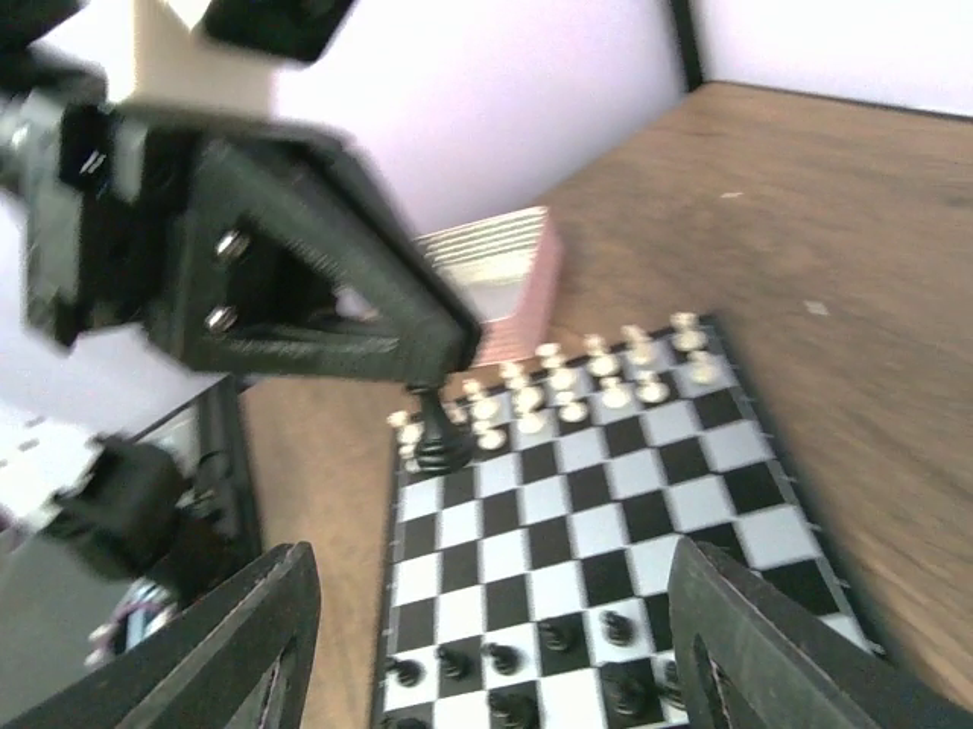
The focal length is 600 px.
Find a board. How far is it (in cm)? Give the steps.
Position in the image: (563, 523)
Edge pixels: (380, 628), (807, 482)
Size in pixels = sqrt((807 - 380)^2 + (628 - 482)^2) = 451 px
Actual size ≈ 27.7 cm
Depth = focal length * actual size / size in pixels = 600 * 27.7 / 451 = 36.9 cm
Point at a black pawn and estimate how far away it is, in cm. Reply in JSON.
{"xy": [616, 623], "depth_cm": 31.8}
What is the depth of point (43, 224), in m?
0.141
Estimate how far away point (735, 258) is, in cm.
50.8
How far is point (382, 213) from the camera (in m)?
0.170
